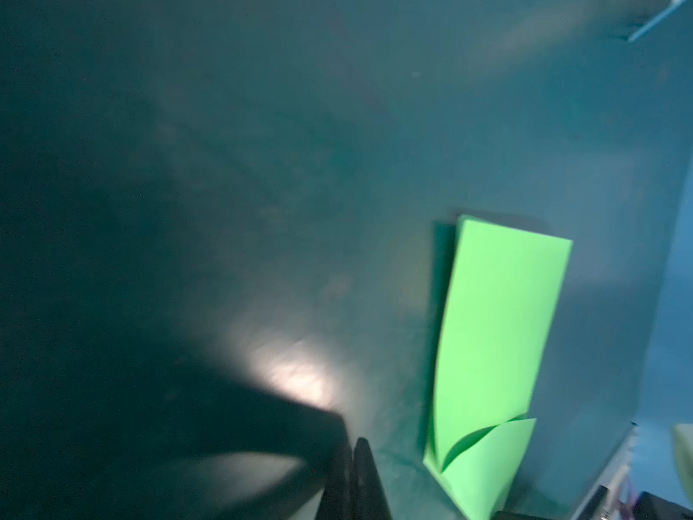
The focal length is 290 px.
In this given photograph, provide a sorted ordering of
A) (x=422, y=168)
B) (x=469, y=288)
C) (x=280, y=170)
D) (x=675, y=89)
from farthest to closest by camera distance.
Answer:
(x=675, y=89) > (x=469, y=288) > (x=422, y=168) > (x=280, y=170)

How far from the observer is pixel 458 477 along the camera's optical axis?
0.137m

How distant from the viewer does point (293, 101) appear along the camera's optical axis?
0.071m

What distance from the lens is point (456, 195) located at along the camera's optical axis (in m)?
0.111

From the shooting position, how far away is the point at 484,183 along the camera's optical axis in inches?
4.74

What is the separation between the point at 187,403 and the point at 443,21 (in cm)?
12.5

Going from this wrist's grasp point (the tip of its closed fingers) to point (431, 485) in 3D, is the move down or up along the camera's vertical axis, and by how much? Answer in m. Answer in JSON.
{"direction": "down", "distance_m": 0.041}

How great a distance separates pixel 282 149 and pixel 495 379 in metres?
0.146

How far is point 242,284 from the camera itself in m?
0.069

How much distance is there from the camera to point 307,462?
0.085m

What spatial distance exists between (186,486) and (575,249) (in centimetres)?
23.7

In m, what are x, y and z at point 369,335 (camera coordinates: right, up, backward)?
(0.008, -0.023, -0.094)

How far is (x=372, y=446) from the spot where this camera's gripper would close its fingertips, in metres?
0.015

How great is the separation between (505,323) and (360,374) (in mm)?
92

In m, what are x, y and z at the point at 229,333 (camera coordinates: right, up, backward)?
(-0.027, -0.016, -0.068)

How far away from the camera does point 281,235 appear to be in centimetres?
7.3

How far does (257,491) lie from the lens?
0.077 metres

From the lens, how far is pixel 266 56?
66mm

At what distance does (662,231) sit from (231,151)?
1.743 ft

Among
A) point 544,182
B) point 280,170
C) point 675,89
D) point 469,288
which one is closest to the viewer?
point 280,170

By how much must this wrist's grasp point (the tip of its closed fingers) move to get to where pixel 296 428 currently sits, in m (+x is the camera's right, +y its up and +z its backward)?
(-0.016, 0.010, 0.010)

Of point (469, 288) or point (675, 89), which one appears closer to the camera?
point (469, 288)

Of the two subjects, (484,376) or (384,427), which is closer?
(384,427)

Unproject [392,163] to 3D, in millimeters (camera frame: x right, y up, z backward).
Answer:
(14, 27, -91)

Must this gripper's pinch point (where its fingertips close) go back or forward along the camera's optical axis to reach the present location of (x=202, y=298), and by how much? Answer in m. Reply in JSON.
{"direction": "back", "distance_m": 0.027}

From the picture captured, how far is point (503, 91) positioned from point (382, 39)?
0.066m

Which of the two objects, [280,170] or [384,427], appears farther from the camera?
[384,427]
